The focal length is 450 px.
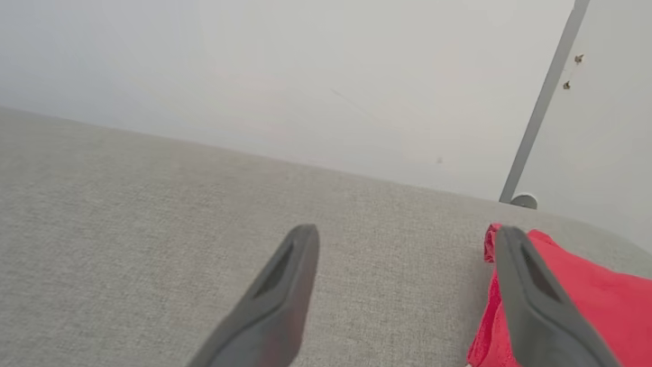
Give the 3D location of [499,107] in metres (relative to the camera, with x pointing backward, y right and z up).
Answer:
(-0.552, 0.226, 0.098)

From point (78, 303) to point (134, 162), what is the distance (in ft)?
0.505

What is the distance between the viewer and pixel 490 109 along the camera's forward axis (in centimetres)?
55.5

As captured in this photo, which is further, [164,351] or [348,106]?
[348,106]

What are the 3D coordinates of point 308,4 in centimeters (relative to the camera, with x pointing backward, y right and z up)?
(-52.2, -1.9, 20.9)

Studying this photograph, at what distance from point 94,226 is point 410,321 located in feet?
0.694

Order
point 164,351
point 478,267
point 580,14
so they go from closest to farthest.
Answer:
point 164,351
point 478,267
point 580,14

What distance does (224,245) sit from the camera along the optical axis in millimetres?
312

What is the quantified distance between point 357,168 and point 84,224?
368 mm

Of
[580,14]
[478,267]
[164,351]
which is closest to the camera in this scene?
[164,351]

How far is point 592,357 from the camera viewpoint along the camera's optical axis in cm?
6.7

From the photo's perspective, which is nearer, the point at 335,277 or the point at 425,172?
the point at 335,277

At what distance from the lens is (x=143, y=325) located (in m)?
0.254

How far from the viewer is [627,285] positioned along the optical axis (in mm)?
270

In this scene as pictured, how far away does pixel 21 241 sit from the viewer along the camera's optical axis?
297 mm

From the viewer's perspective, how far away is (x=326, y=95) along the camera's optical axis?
575 mm

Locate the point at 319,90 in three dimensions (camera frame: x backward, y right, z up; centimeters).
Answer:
(-57.4, -0.6, 11.8)

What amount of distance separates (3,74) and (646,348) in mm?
746

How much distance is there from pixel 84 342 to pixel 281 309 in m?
0.200

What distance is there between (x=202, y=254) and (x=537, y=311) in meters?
0.254

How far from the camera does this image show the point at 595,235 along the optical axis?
1.356 ft

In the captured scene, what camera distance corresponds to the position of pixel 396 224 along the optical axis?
35.8 centimetres

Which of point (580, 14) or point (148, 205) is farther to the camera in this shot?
point (580, 14)
